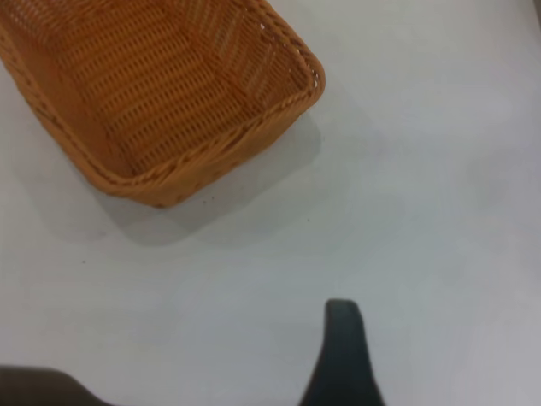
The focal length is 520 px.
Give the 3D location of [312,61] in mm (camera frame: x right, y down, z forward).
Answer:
(34, -116, 429)

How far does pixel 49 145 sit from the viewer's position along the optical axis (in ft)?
1.625

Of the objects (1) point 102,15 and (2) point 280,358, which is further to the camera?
(1) point 102,15

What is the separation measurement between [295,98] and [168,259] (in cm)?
17.6

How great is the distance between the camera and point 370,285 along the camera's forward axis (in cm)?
45.0

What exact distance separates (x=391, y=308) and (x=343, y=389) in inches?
14.53

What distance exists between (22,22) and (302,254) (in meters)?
0.341

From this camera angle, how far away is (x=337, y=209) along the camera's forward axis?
48.0 centimetres

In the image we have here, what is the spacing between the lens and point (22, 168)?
1.588 ft

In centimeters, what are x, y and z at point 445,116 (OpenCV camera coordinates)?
(17.6, -8.7, 52.9)

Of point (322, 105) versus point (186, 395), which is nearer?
point (186, 395)

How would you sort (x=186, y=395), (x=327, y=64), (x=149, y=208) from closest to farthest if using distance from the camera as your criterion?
(x=186, y=395), (x=149, y=208), (x=327, y=64)

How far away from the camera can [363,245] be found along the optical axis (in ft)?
1.526

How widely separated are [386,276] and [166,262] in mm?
192

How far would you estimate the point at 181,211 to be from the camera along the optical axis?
0.473m

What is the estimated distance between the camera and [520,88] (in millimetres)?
547

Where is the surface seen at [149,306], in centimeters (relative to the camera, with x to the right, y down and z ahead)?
(-10.1, 8.7, 43.4)

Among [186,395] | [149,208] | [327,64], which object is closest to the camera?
[186,395]

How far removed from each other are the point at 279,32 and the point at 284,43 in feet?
0.035

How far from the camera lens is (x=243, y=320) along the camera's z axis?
43.2cm

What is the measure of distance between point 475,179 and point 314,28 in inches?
9.24

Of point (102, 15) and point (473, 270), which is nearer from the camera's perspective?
point (473, 270)

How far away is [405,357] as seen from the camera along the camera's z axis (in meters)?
0.425
